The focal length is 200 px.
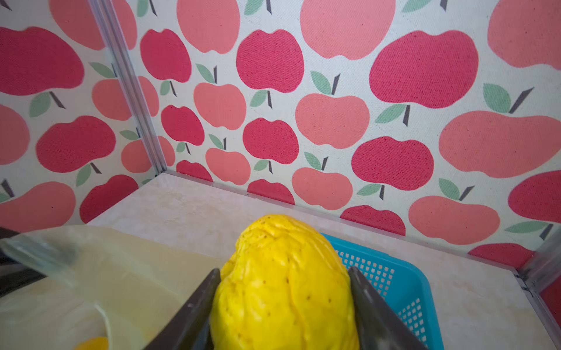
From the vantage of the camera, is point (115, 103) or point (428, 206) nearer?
point (428, 206)

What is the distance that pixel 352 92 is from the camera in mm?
461

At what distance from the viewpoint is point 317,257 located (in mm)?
82

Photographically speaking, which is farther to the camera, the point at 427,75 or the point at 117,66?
the point at 117,66

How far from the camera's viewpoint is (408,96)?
0.42m

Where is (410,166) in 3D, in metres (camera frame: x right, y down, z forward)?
(0.313, 0.000, 0.486)

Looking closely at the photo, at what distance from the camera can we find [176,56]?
57.8cm

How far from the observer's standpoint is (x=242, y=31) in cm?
48.8

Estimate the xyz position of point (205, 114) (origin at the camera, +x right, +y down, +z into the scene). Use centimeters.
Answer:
(-25.7, -15.9, 64.0)

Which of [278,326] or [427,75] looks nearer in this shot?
[278,326]

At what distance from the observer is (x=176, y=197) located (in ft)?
2.20

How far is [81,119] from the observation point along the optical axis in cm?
57.3

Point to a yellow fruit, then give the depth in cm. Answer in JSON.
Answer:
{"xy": [282, 302], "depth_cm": 6.8}

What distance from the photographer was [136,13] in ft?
1.82

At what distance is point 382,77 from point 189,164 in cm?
70.9

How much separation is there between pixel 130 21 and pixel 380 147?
0.78m

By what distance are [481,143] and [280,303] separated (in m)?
0.55

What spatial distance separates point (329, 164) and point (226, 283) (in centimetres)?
51.1
